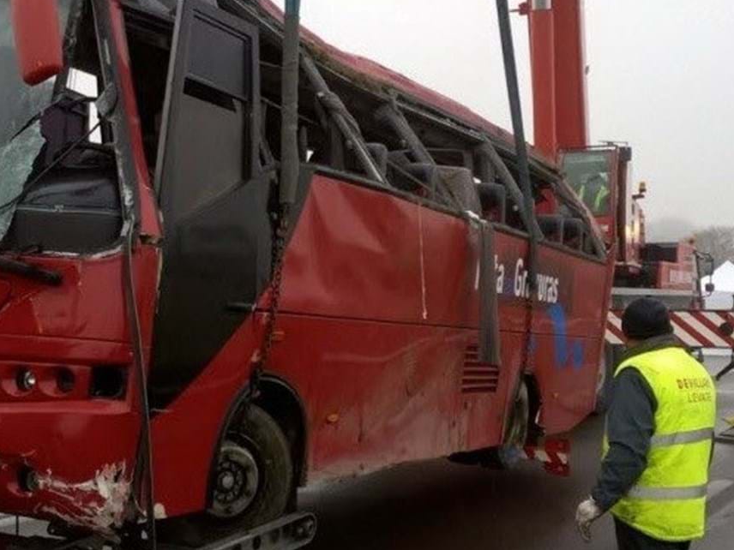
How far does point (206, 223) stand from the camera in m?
3.78

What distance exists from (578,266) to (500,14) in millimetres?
3331

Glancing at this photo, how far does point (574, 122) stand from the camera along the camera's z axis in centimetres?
1574

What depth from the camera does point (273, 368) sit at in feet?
13.9

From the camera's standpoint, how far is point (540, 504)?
26.6 feet

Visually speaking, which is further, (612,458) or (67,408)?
(612,458)

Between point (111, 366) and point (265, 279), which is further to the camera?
point (265, 279)

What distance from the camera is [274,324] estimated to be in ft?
13.7

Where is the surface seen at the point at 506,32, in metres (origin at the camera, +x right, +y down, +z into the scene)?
(0.75, -1.32, 5.51)

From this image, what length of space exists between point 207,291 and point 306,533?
117 centimetres

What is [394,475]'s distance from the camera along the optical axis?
9.11 meters

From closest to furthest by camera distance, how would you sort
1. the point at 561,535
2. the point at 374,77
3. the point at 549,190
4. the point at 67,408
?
the point at 67,408 → the point at 374,77 → the point at 561,535 → the point at 549,190

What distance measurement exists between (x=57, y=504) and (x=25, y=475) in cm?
15

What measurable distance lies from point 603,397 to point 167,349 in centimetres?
1071

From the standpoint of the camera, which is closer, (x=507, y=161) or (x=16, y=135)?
(x=16, y=135)

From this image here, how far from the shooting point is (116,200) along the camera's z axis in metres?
3.43

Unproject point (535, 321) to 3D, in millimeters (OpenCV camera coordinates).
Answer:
(1192, 332, 7180)

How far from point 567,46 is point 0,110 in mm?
13227

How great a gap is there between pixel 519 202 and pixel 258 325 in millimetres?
3585

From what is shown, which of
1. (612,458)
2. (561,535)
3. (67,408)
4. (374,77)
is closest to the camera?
(67,408)

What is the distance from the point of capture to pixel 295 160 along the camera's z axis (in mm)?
4235

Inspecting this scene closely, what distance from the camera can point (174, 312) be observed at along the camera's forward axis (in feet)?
11.9

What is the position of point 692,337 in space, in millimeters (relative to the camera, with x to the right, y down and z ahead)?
(3927, 764, 12326)
